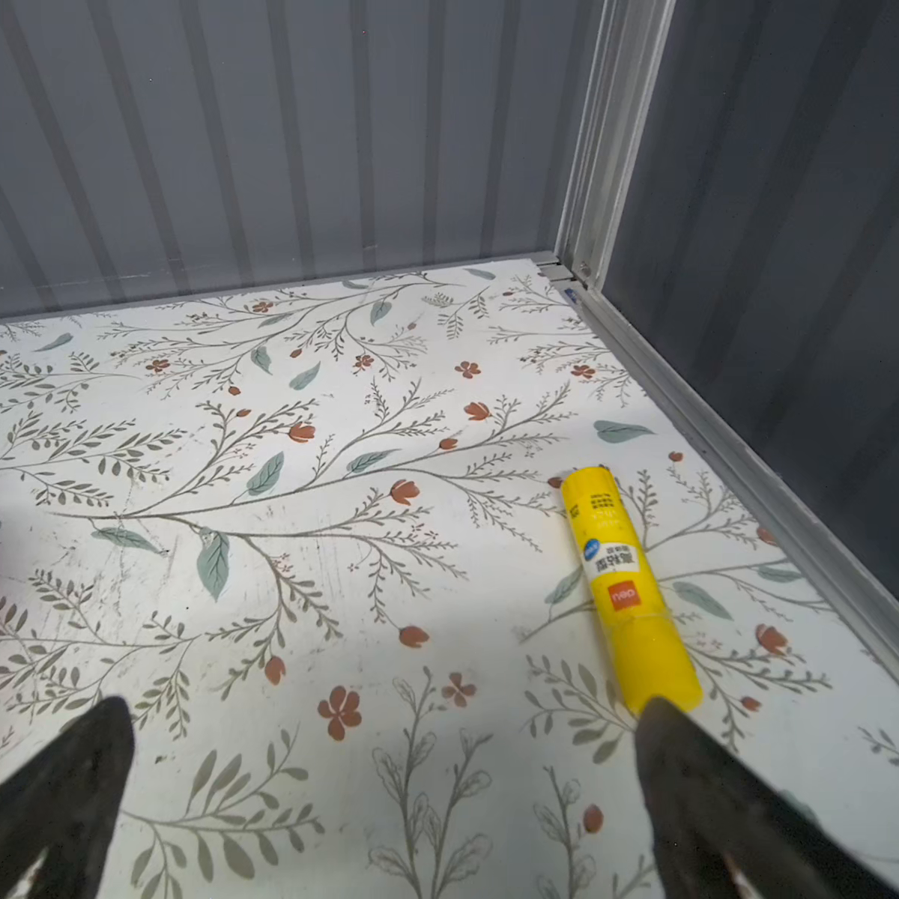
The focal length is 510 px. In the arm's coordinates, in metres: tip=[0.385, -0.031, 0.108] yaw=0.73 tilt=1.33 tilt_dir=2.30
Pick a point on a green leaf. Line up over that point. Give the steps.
Green leaf: pixel (688, 591)
Going straight down, the gripper lands at: (386, 862)
Error right in the image ≈ 0.133 m
Error up in the image ≈ 0.085 m
Image right, in the arm's axes = (cos(yaw), sin(yaw)) = (cos(0.73), sin(0.73)) = (0.745, 0.667)
Image up, in the arm's axes = (-sin(yaw), cos(yaw)) = (-0.667, 0.745)
Move = error right · image right + error up · image up = 0.133 · (0.745, 0.667) + 0.085 · (-0.667, 0.745) = (0.042, 0.152) m
New position = tip + move = (0.385, -0.031) + (0.042, 0.152) = (0.427, 0.121) m
Distance to move = √(0.042² + 0.152²) = 0.158 m
Lined up before the move (within 0.02 m)? 0.158 ≥ 0.02, so no
